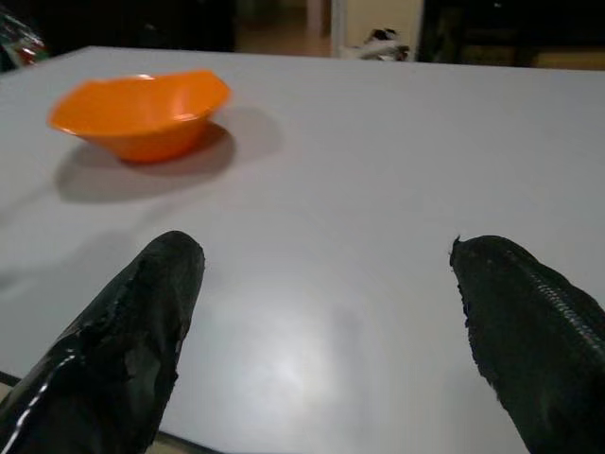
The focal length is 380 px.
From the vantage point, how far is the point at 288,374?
0.202 m

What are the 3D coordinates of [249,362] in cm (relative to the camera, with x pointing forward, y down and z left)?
(20.8, 7.6, 2.9)

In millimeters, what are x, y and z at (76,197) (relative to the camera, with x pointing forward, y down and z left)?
(349, -24, 209)

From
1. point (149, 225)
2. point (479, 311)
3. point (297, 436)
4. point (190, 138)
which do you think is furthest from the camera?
point (190, 138)

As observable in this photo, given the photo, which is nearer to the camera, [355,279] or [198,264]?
[198,264]

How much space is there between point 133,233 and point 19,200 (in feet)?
0.446

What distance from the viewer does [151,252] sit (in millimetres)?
84

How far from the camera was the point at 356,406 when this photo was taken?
18.6 cm

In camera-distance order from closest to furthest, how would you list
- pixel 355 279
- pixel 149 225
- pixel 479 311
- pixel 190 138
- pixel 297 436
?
pixel 479 311
pixel 297 436
pixel 355 279
pixel 149 225
pixel 190 138

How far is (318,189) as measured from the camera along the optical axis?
0.343 meters

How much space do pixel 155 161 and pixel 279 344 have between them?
0.856 feet

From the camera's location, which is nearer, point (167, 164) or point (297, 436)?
point (297, 436)

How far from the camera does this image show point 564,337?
62 mm

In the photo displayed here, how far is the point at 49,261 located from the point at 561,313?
0.317 m

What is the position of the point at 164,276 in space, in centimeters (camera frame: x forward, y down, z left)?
(7.9, 1.1, 2.9)

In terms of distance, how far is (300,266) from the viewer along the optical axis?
266 mm

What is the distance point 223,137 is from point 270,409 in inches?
12.52

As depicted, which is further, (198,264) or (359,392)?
(359,392)

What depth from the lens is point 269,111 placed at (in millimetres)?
488

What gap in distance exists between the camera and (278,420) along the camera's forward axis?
18.3 centimetres

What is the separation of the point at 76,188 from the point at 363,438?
33.4 centimetres

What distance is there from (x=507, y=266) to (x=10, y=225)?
1.229ft

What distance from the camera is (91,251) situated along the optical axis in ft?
0.949
